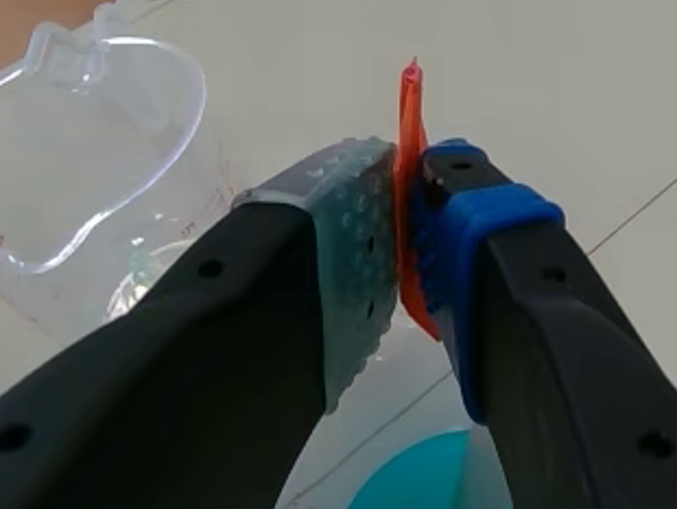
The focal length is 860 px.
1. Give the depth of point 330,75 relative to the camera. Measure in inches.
I'd say 15.4 in.
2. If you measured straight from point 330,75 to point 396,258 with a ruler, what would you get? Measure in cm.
It's about 27.4 cm.
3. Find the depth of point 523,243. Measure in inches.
Depth: 3.8 in.
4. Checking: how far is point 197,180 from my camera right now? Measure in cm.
26.6 cm or so.
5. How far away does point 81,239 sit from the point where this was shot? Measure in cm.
I'd say 25.1 cm.
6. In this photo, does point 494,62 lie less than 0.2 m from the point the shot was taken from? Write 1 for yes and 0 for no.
0
